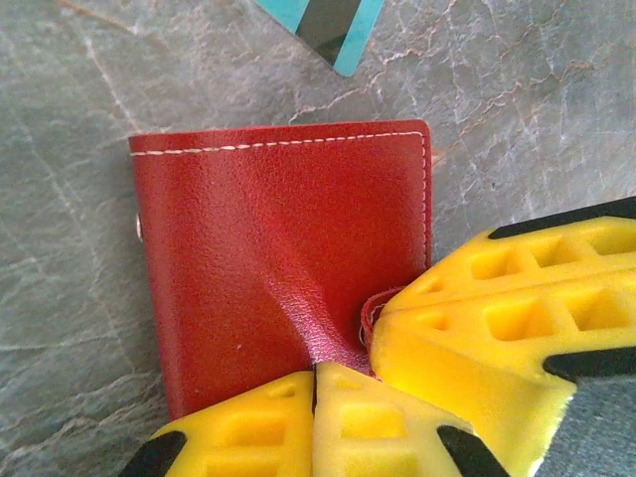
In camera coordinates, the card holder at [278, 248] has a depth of 0.081 m.
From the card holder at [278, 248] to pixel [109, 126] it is 0.039 m.
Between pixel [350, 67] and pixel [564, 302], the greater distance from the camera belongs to pixel [350, 67].
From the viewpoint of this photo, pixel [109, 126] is 0.071 m away.
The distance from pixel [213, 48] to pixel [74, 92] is 0.028 m.
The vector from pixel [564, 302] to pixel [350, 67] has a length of 0.072 m.
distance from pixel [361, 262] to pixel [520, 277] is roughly 0.034 m
